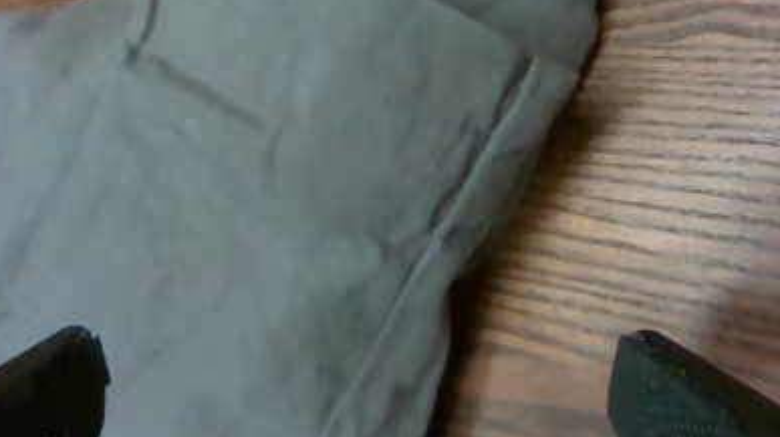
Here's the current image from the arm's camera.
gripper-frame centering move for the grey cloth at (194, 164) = Left 5.4 centimetres; down 3.0 centimetres.
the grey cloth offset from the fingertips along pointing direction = 11.8 centimetres.
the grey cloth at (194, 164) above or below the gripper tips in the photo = Above.
